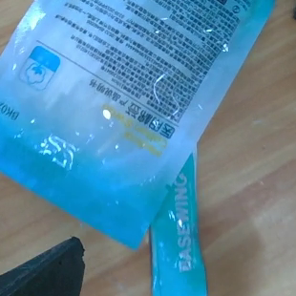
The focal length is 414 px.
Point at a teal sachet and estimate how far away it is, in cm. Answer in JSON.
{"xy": [179, 256], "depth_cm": 18.6}
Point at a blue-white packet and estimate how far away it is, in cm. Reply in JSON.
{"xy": [114, 94], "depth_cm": 17.9}
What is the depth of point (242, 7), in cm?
18.6
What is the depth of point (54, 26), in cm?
17.8
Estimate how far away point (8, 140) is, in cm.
17.8
